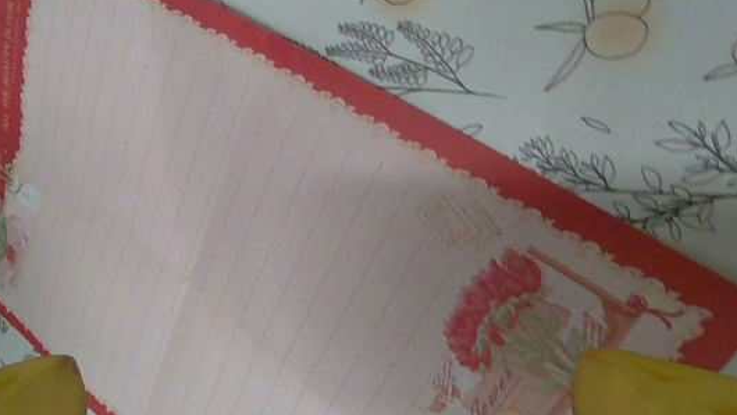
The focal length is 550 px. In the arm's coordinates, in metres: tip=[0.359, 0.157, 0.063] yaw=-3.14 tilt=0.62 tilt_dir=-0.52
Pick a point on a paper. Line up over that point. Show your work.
Paper: at (320, 312)
Going straight down, the gripper lands at: (430, 290)
Gap right in the picture ~ -0.033 m
Gap up in the picture ~ -0.012 m
Picture right, in the arm's axes = (cos(yaw), sin(yaw)) = (cos(-3.14), sin(-3.14)) = (-1.000, -0.002)
Picture up, in the arm's axes = (-sin(yaw), cos(yaw)) = (0.002, -1.000)
Move = gap right * picture right + gap up * picture up = -0.033 * (-1.000, -0.002) + (-0.012) * (0.002, -1.000) = (0.033, 0.012) m
Goal = tip + move = (0.359, 0.157) + (0.033, 0.012) = (0.392, 0.169) m
Length of the move = sqrt(0.033**2 + 0.012**2) = 0.035 m
Lined up already (within 0.02 m)? 0.035 >= 0.02, so no
